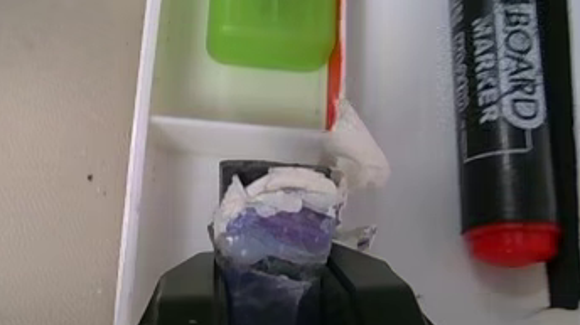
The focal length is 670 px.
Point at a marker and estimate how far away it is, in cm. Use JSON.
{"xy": [503, 135], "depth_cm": 12.9}
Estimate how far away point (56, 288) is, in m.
0.13
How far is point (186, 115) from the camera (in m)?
0.14
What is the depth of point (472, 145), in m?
0.13
